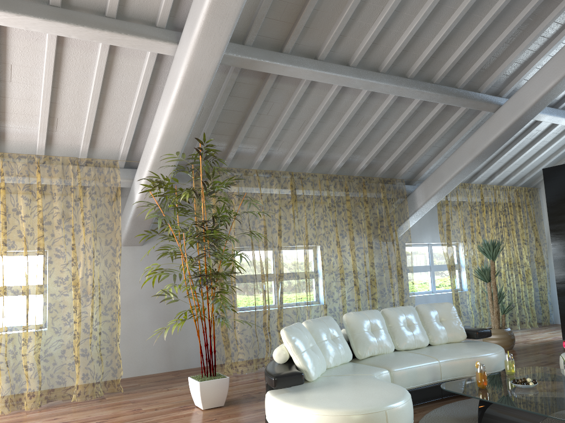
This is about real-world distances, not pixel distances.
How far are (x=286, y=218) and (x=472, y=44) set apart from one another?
6.84 meters

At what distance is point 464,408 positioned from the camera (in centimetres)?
404

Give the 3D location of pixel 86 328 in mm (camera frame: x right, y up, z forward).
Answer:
(-4316, -2580, 10767)

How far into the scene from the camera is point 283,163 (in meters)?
6.63

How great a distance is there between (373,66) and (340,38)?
2.21 feet

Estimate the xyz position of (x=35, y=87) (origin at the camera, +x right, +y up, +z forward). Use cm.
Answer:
(-233, 117, 460)

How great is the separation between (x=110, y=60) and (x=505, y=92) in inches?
199

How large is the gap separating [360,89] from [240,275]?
6270 millimetres

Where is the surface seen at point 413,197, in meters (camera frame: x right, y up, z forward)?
(2.09, 0.22, 7.79)

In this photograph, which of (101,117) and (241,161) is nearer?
(101,117)

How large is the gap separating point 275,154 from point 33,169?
7.72 metres

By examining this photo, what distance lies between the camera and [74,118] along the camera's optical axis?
505 centimetres

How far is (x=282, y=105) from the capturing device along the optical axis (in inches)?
225

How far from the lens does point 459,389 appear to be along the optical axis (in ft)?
11.5

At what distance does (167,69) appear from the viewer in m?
4.83

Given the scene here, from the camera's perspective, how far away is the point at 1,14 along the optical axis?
12.0 feet

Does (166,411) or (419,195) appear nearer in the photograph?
(166,411)

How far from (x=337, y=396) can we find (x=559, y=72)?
481 centimetres

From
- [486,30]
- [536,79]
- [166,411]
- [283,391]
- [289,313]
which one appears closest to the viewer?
[283,391]

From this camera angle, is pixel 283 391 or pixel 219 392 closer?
pixel 283 391

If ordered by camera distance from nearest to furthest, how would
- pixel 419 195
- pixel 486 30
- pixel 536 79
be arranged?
pixel 486 30 → pixel 536 79 → pixel 419 195

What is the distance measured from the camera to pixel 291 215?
1176cm

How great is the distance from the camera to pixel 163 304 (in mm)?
6450
